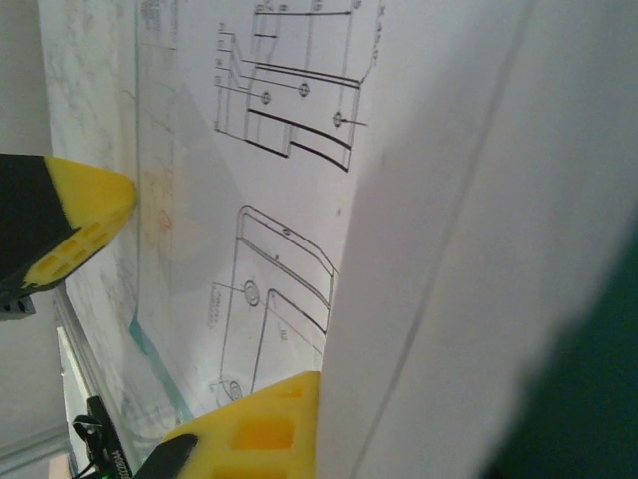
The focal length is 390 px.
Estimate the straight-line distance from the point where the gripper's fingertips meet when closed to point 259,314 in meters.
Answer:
0.037

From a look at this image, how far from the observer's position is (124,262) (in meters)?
0.238

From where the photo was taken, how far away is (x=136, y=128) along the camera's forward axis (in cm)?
18.6

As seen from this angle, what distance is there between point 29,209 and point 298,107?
139 mm

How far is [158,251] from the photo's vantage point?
18.6 cm

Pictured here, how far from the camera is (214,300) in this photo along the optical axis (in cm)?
14.5

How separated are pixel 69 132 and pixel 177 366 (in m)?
0.230

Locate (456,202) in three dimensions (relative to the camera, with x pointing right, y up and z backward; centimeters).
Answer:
(2.3, 0.7, -6.7)

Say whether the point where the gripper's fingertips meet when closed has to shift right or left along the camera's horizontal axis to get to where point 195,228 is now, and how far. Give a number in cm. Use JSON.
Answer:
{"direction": "left", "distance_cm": 4.7}

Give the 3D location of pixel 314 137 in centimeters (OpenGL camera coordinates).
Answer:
(-0.1, 2.5, -9.1)

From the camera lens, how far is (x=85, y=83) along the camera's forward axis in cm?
24.8

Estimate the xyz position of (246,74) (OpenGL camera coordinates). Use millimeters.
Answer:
(-20, 47, -108)

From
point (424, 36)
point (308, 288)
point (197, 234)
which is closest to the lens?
point (424, 36)

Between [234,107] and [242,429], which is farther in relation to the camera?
[234,107]

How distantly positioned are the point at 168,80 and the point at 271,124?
0.070m

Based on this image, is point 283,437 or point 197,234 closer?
point 283,437

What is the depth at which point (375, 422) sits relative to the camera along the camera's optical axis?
71 millimetres

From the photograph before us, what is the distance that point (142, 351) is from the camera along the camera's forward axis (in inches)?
9.27

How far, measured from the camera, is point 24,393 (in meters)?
0.562

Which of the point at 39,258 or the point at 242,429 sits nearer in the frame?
the point at 242,429

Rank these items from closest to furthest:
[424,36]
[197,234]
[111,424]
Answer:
1. [424,36]
2. [197,234]
3. [111,424]

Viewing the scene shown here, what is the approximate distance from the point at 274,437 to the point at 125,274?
0.203 meters

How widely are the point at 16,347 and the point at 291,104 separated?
0.618m

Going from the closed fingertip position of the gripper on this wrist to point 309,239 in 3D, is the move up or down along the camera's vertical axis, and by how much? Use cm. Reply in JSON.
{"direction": "up", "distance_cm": 3.7}

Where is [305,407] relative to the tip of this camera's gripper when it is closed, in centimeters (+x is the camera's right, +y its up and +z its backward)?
(-0.3, 0.5, 2.0)

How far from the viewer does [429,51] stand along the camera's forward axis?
0.066 metres
